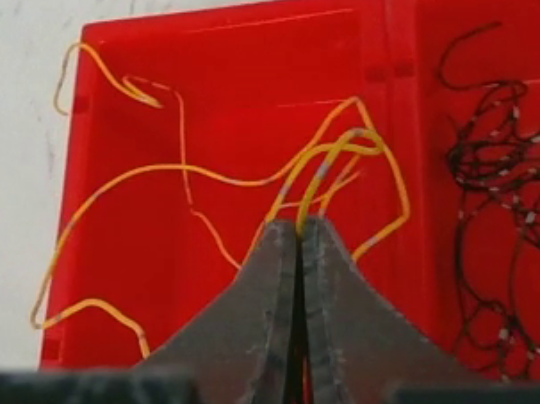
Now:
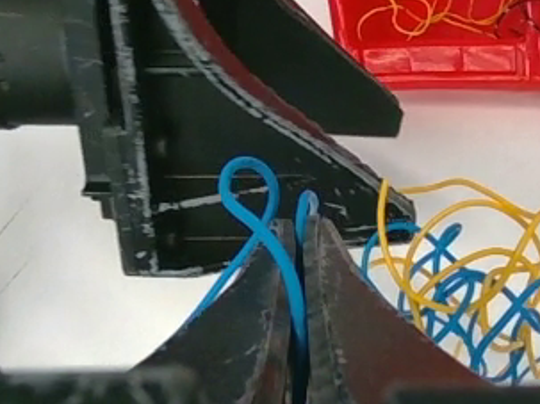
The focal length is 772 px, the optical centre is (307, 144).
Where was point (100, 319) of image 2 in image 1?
out of view
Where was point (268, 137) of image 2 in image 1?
out of view
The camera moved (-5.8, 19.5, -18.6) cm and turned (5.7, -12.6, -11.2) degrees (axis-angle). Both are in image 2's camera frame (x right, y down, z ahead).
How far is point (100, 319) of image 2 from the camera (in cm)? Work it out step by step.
Same point in image 1: out of view, so can't triangulate
Depth: about 48.5 cm
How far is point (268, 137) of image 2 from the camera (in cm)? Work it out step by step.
Same point in image 1: out of view, so can't triangulate
Depth: about 21.7 cm
